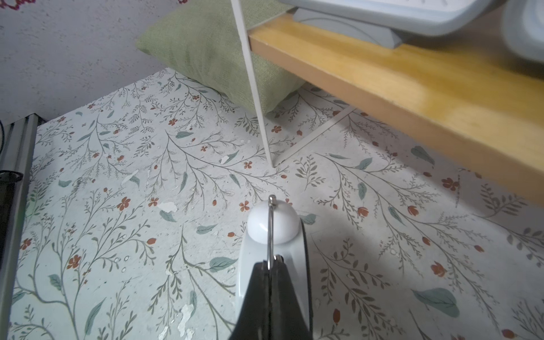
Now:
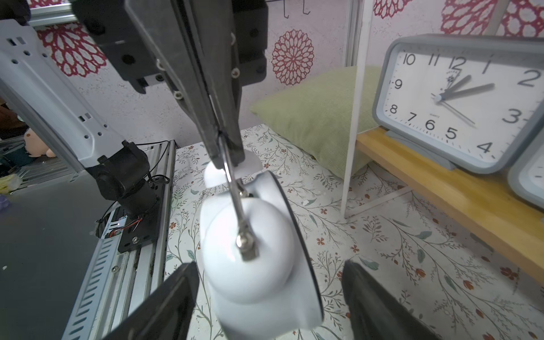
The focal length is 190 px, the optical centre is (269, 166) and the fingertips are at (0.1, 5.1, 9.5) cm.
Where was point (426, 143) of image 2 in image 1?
[351, 8]
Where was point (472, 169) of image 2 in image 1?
[429, 30]
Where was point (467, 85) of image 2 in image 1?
out of view
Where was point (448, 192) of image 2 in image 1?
[394, 85]
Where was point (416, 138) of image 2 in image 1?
[334, 5]
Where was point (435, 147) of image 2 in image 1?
[365, 10]
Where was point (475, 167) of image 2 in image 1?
[433, 24]
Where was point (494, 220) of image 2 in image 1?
[469, 113]
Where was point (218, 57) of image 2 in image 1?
out of view
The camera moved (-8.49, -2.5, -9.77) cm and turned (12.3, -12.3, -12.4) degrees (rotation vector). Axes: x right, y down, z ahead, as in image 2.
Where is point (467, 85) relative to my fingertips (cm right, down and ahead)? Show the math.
Same point in image 1: out of view, so can't triangulate
Depth by eye ≈ 17.8 cm
Right of the camera ≈ 18.5 cm
Down from the camera ≈ -7.1 cm
Offset = (right, down, depth) - fingertips = (18.5, -7.1, 17.8) - (0.1, 5.1, 9.5) = (18.4, -12.2, 8.3) cm
Would the fingertips close on that exact spot? no
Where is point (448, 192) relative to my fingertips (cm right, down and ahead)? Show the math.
Same point in image 1: (394, 85)
Lens distortion: small, but non-square pixels can throw off triangulation
Depth by eye ≈ 17.6 cm
Right of the camera = (x - centre x) · depth / focal length = (448 - 269) · 17.6 / 190 = 16.6 cm
Down from the camera = (y - centre y) · depth / focal length = (192 - 166) · 17.6 / 190 = 2.4 cm
Offset = (right, down, depth) - fingertips = (16.6, 2.4, 17.6) - (0.1, 5.1, 9.5) = (16.5, -2.7, 8.1) cm
Would the fingertips close on that exact spot? no
